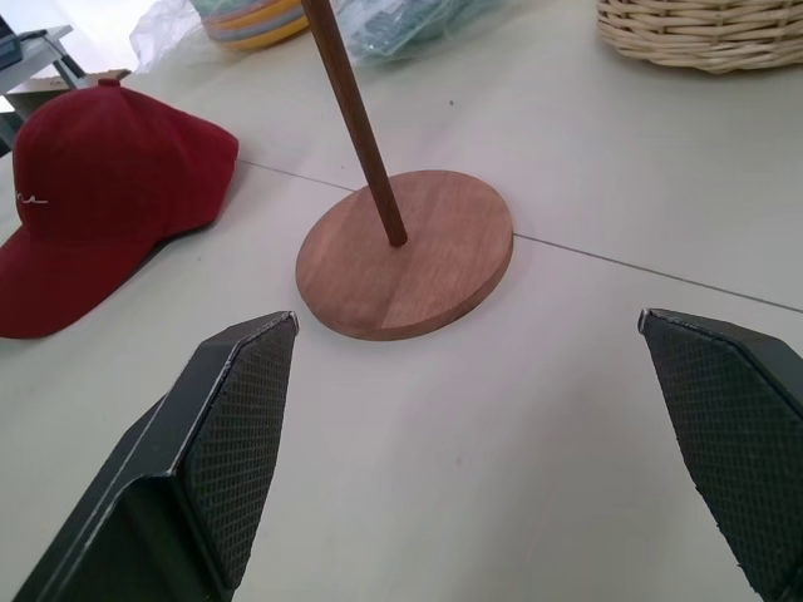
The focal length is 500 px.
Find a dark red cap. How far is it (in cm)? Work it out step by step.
Position in the image: (121, 172)
Endpoints: (31, 118), (137, 264)
Span in pixels = √((137 − 31)² + (264 − 118)²) = 180 px
Physical span ≈ 13.4 cm
Depth = focal length × physical span ÷ span in pixels = 500 × 13.4 ÷ 180 = 37.2 cm
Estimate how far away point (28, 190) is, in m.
0.373
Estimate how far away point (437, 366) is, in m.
0.243
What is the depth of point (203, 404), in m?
0.064
